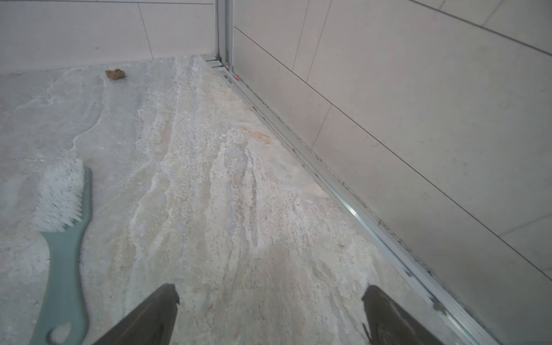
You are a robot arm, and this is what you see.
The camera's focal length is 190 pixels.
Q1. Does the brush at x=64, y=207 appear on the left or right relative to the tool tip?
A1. Left

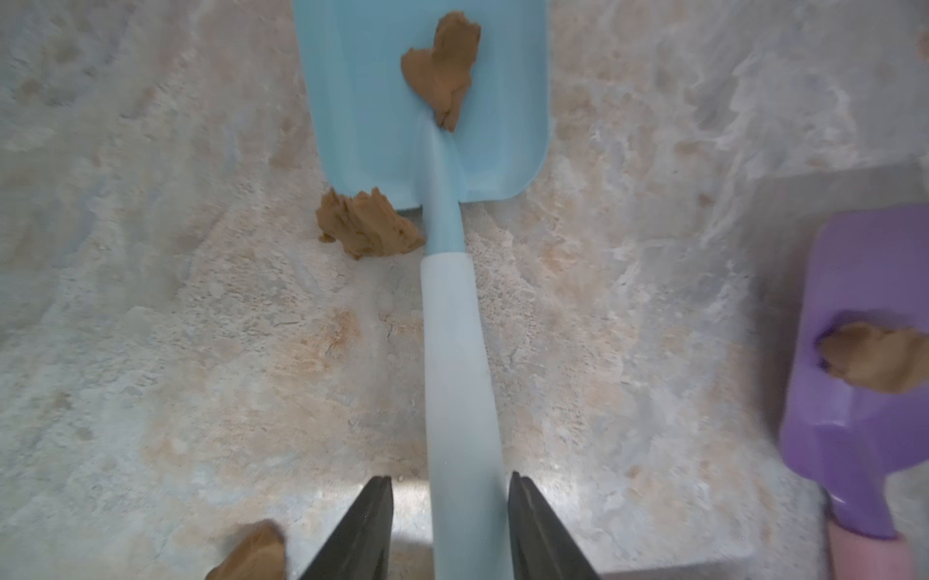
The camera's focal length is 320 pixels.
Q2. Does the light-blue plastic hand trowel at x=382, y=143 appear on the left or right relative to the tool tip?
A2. Left

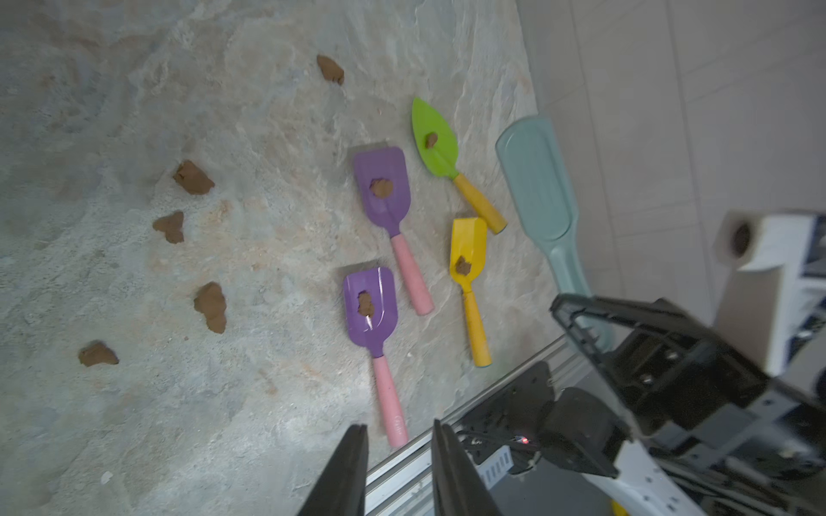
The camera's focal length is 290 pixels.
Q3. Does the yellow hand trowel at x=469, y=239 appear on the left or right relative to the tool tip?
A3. Right

